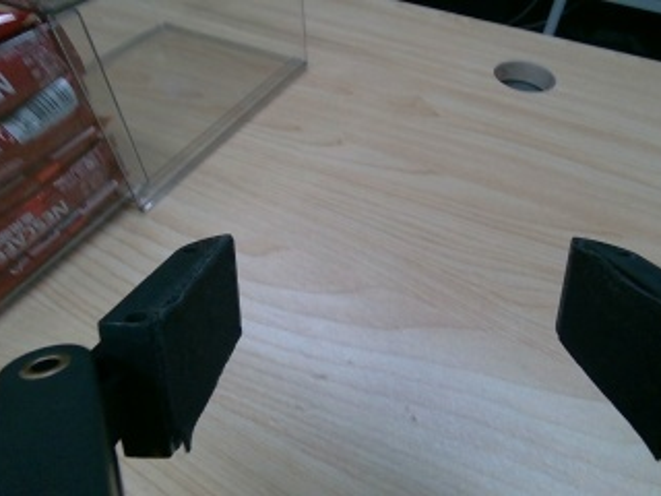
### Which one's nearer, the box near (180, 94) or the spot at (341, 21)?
box near (180, 94)

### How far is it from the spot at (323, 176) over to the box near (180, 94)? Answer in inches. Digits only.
3.6

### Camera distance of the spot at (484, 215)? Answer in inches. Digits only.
10.1

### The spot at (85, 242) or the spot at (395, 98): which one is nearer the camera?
spot at (85, 242)

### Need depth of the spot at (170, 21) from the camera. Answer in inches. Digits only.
9.1

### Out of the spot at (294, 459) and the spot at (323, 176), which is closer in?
spot at (294, 459)

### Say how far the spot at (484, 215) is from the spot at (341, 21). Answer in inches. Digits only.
10.3

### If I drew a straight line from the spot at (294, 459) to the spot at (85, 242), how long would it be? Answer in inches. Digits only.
6.4

